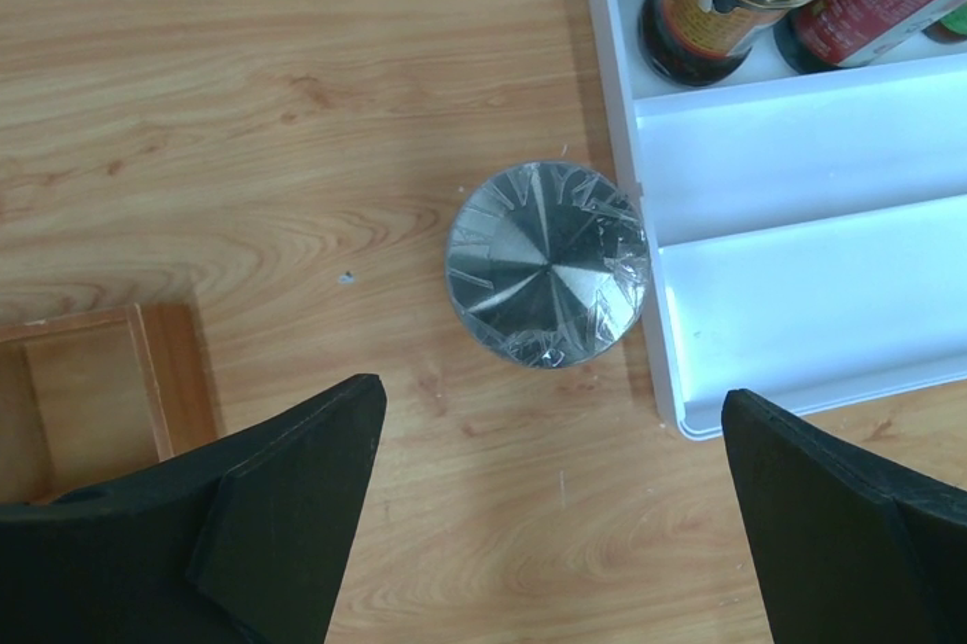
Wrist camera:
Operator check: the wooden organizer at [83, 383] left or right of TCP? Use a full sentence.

Relative to my fingers, the wooden organizer at [83, 383] is on my left.

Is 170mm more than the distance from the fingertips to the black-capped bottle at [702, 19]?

no

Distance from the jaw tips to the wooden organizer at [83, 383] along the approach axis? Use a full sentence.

Moving straight along its axis, the tool tip reaches the level of the wooden organizer at [83, 383] after 92mm.

